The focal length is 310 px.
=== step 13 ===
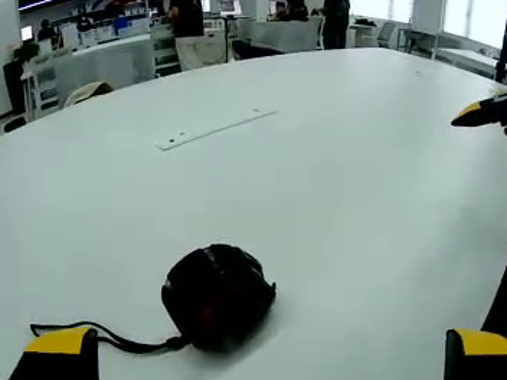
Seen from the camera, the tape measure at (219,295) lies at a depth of 0.218 m.
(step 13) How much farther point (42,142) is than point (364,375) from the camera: 0.449 m.
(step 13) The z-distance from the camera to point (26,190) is 0.478 m.
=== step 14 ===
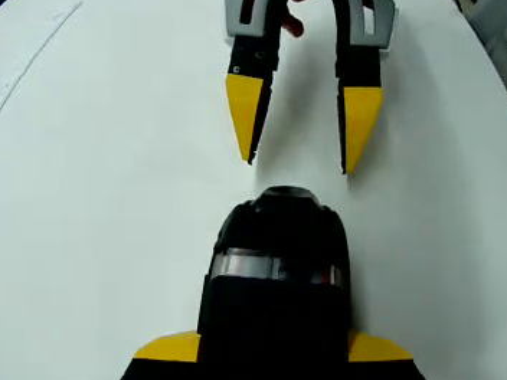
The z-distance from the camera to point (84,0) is 0.390 m.
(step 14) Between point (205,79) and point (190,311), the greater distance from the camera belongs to point (205,79).
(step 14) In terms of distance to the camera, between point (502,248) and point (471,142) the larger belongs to point (471,142).
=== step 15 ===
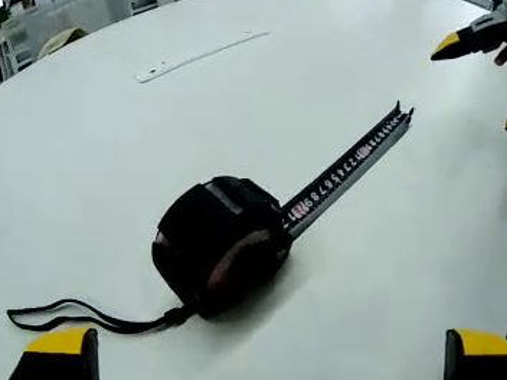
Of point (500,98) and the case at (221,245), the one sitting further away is point (500,98).
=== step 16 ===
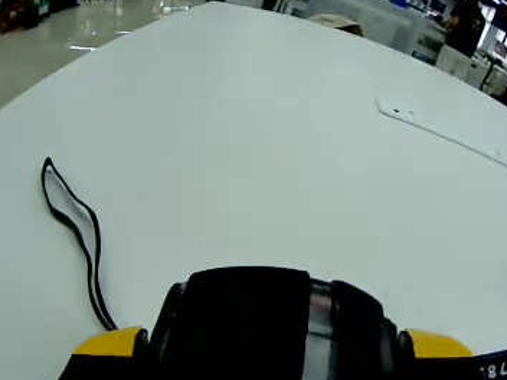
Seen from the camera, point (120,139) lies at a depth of 0.247 m.
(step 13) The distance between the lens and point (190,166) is 0.516 m.
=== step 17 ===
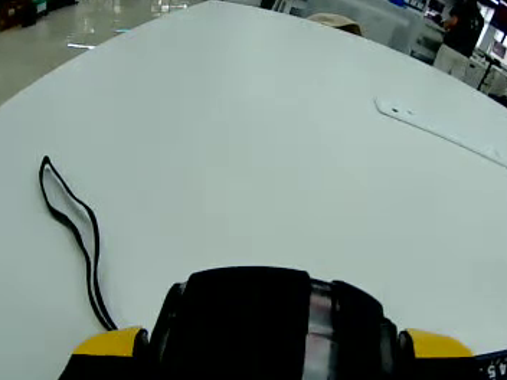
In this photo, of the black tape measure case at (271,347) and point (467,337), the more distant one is point (467,337).
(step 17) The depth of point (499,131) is 0.542 m.
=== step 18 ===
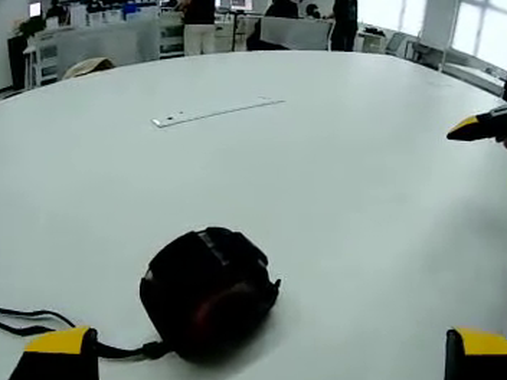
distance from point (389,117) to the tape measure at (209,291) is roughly 0.651 m
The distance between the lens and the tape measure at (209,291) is 0.163 m.
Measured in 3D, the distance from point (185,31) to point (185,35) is 0.052 m.
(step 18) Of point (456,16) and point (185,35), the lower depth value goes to point (185,35).
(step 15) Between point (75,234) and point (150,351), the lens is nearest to point (150,351).
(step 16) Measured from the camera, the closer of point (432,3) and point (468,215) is point (468,215).
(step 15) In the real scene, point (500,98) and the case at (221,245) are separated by 0.556 m, point to point.
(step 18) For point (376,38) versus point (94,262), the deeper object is point (376,38).
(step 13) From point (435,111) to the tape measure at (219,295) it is 0.847 m.
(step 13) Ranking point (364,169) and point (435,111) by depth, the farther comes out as point (435,111).
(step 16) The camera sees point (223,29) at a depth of 0.572 m.
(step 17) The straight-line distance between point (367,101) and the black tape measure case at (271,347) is 0.423 m.
